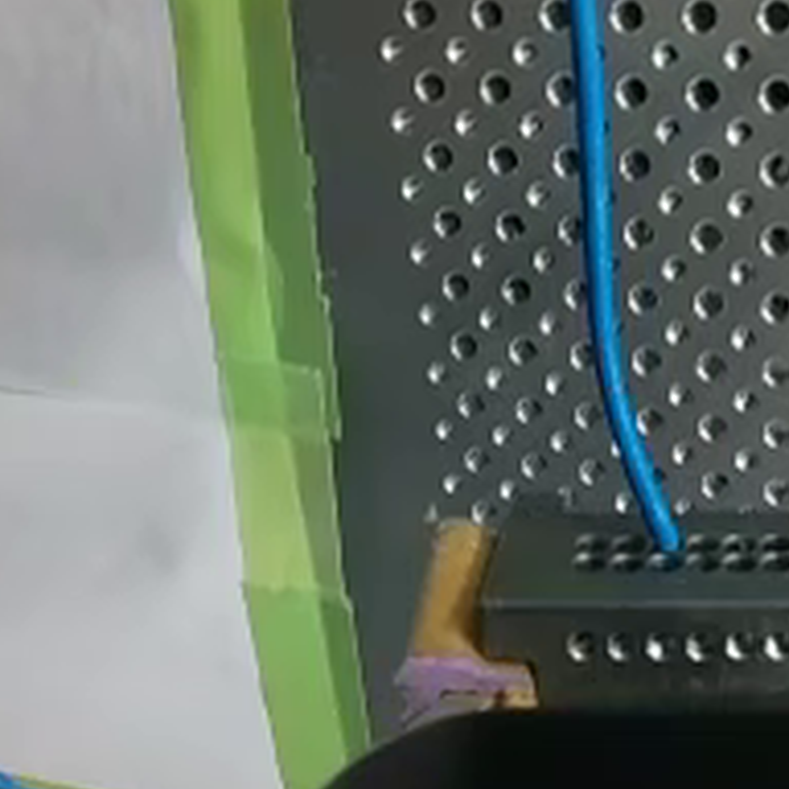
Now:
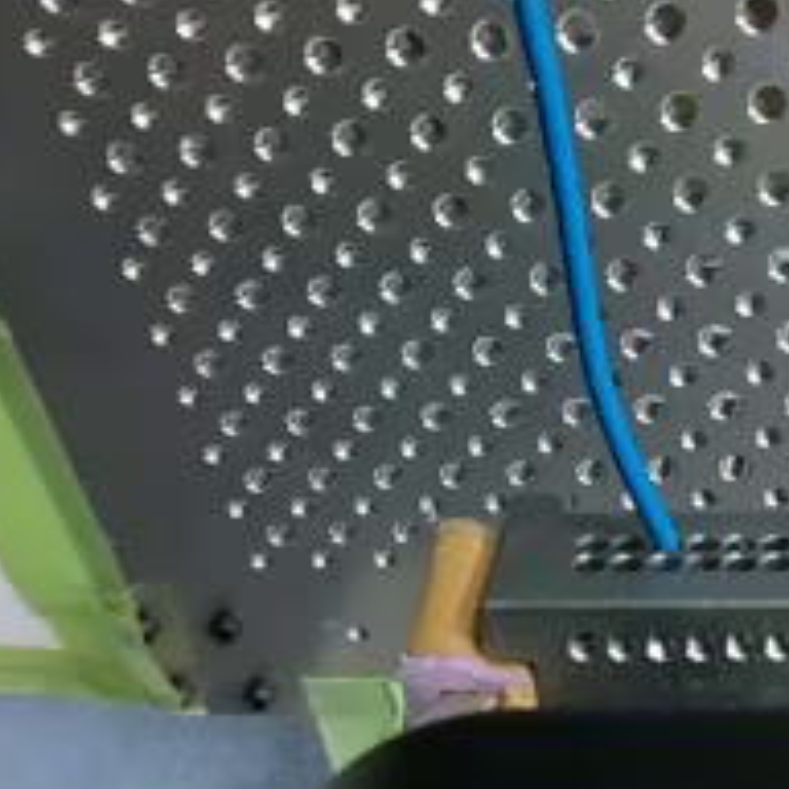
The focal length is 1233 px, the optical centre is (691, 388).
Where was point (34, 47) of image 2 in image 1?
[443, 430]
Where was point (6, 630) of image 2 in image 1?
out of view
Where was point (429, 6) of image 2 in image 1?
[740, 461]
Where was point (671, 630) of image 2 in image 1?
moved
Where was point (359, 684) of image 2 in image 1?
out of view
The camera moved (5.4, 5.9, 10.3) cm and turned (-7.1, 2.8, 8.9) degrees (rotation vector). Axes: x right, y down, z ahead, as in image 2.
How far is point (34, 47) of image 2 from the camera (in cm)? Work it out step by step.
Same point in image 1: (443, 430)
Lens distortion: small
With the camera's turn undone = (443, 430) rotated by (7.1, -2.8, -8.9) degrees = (377, 320)
Disparity in x = 377 - 34 = 343 px
Pixels from centre = 377 - 691 = -314 px
Depth = (focal length · move right - pixels from centre · move ahead) / disparity = (1233 · 5.4 - (-314) · 10.3) / 343 = (6658.2 - (-3234.2)) / 343 = 9892.4 / 343 = 28.8 cm
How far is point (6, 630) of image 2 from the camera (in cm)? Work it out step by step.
Same point in image 1: out of view, so can't triangulate
Depth by eye ≈ 41.9 cm
